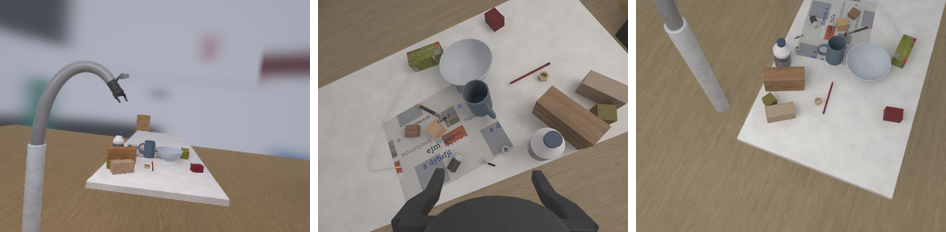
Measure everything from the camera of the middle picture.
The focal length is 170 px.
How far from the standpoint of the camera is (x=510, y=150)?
0.44 metres

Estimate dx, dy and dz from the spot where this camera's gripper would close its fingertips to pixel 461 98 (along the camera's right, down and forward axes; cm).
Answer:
(-4.7, -10.0, 38.3)

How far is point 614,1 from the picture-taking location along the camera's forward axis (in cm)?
140.4

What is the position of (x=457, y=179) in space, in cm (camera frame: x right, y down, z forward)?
(-4.2, 16.9, 44.4)

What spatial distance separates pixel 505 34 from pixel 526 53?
0.10 m

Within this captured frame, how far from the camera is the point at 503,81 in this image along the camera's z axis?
0.51m

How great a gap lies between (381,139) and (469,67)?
363 millimetres

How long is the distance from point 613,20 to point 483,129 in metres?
1.64

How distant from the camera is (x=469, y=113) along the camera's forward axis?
0.49 metres

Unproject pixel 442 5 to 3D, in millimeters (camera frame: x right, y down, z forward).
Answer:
(-322, -1195, 1796)

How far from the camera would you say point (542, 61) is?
500 millimetres

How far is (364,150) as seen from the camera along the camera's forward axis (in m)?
0.53

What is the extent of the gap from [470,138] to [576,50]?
40.3cm

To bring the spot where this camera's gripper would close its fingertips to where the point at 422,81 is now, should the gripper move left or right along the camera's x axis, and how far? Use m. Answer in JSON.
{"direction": "left", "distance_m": 0.183}

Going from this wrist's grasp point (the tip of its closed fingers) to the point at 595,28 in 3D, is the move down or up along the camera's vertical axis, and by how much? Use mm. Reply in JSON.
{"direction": "up", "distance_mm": 308}

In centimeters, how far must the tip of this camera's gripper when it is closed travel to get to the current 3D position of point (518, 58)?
46.7

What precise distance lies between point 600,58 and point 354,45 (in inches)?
90.21

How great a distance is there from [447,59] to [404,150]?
1.010 feet

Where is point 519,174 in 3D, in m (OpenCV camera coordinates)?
(0.319, 0.402, 1.140)

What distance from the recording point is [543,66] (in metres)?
0.49

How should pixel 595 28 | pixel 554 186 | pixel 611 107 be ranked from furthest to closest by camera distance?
pixel 554 186 → pixel 595 28 → pixel 611 107

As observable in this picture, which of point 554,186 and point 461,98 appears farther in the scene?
point 554,186

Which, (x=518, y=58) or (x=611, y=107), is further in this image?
(x=518, y=58)

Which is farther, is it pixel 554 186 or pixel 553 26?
pixel 554 186

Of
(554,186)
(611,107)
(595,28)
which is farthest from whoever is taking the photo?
(554,186)

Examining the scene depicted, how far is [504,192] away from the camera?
3.691 ft

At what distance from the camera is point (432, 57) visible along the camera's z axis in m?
0.53
